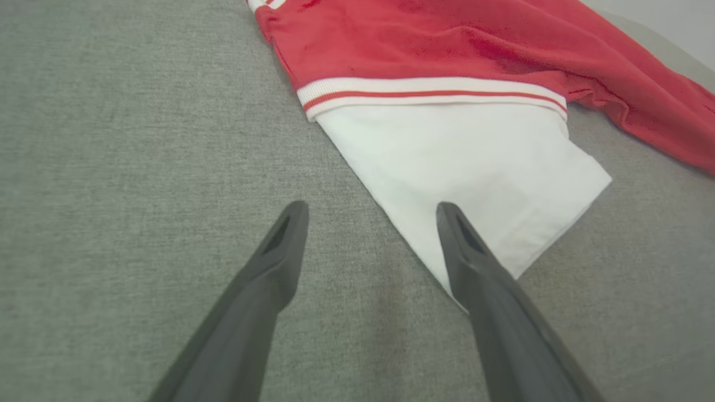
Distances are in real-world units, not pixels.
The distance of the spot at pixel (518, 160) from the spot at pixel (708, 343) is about 13.5 centimetres.
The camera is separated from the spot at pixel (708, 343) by 14.8 centimetres.
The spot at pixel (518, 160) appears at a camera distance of 15.8 centimetres.
